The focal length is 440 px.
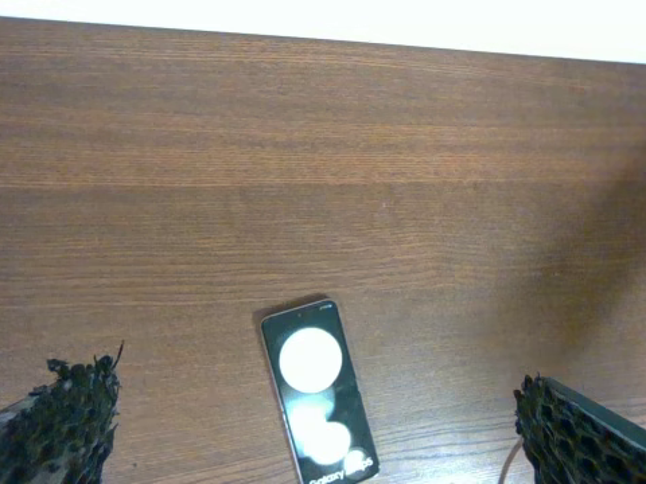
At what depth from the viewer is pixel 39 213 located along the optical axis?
357 millimetres

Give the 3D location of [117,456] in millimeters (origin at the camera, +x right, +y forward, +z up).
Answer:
(-164, 348, -172)

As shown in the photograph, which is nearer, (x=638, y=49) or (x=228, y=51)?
(x=228, y=51)

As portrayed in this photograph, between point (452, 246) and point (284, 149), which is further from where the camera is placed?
point (452, 246)

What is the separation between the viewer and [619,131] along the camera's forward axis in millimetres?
514

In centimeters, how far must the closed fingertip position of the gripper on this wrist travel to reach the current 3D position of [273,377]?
30.2

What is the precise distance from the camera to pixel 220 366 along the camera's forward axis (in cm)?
37.5

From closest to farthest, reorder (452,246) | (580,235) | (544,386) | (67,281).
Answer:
1. (544,386)
2. (67,281)
3. (452,246)
4. (580,235)

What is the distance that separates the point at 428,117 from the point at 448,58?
74mm

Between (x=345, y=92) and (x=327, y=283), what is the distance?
190 mm

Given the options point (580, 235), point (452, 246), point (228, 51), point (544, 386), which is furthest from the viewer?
point (580, 235)

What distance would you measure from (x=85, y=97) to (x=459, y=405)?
444 millimetres

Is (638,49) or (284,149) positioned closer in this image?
(284,149)

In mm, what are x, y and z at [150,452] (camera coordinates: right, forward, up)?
(-141, 354, -171)

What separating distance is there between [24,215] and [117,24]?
7.31 inches

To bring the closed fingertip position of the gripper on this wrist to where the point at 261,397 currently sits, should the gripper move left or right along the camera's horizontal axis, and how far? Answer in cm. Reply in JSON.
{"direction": "left", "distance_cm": 5.3}

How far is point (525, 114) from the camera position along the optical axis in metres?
0.48

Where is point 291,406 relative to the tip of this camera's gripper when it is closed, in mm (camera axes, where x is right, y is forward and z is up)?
(-27, 286, -110)

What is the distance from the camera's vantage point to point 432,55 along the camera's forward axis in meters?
0.46

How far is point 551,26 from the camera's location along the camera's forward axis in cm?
44.5

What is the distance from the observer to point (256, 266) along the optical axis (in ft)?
1.29

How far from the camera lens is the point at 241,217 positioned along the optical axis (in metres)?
0.40

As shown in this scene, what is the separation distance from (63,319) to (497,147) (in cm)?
44.5

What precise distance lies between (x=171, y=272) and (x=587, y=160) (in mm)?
466

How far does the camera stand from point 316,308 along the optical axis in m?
0.40

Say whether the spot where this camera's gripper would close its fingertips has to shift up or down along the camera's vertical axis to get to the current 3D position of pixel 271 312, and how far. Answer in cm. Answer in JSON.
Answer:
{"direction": "down", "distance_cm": 2.9}

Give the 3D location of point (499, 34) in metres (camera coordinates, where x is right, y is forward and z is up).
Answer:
(0.186, 0.455, 0.218)
